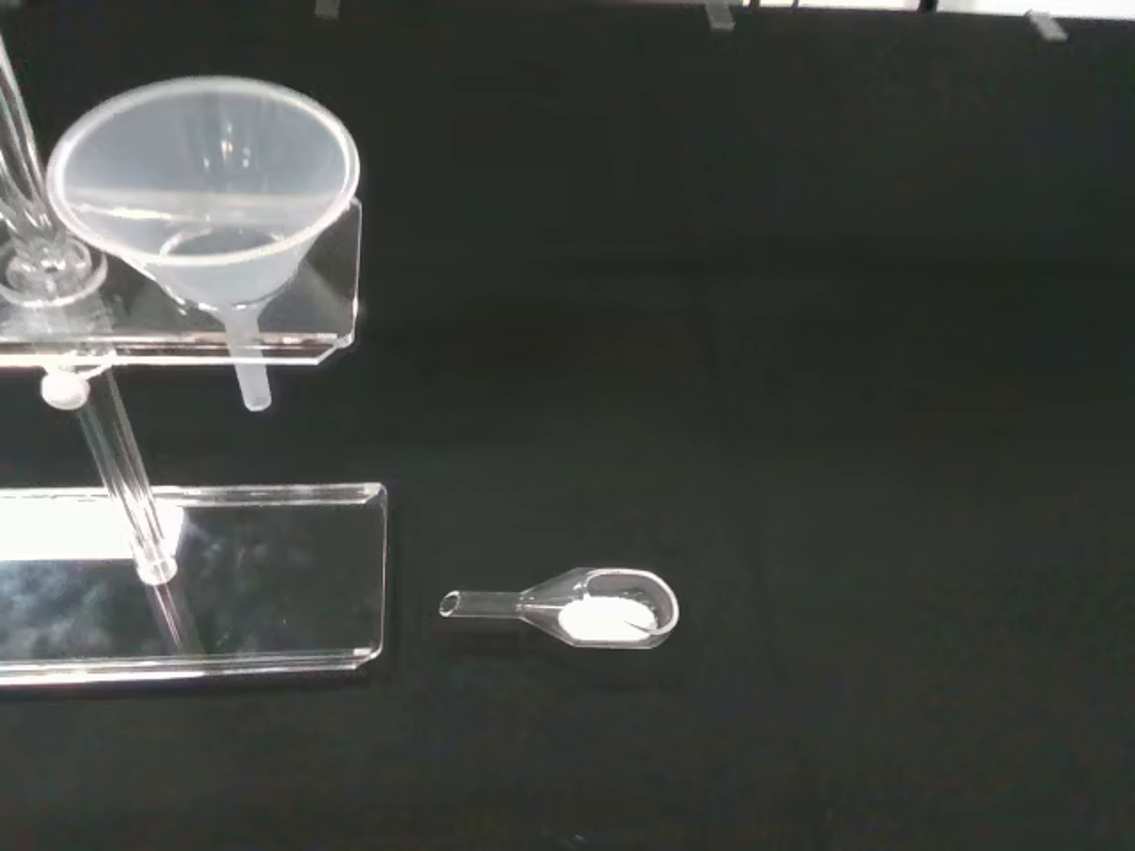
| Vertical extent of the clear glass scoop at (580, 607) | 2 centimeters |
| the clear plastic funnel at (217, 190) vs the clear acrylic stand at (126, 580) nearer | the clear plastic funnel |
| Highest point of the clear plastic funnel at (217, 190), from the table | 23 centimeters |
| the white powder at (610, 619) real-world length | 4 centimeters |
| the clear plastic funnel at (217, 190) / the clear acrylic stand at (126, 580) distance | 21 centimeters |
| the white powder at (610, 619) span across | 2 centimeters |
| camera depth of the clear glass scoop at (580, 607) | 49 centimeters |
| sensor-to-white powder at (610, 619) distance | 49 centimeters |
